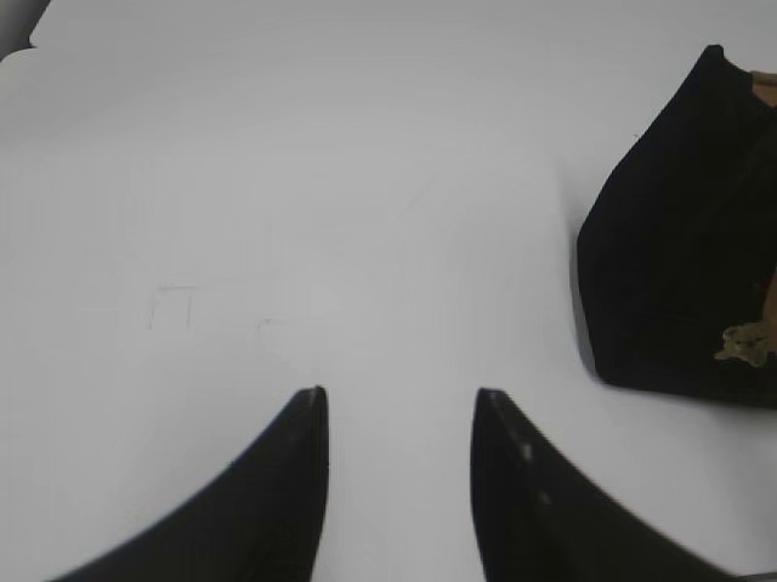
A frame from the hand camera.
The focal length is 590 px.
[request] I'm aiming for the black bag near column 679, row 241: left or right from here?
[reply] I'm going with right.
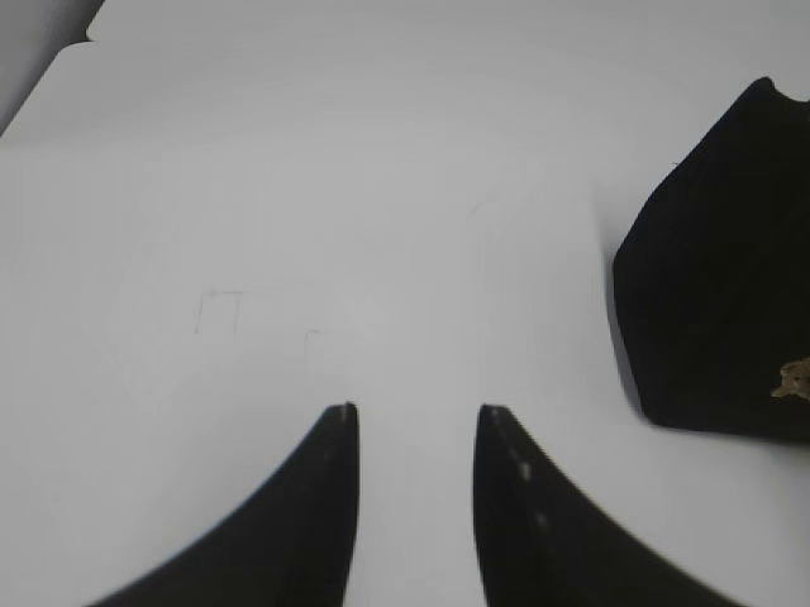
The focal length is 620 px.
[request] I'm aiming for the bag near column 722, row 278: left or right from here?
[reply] I'm going with right.
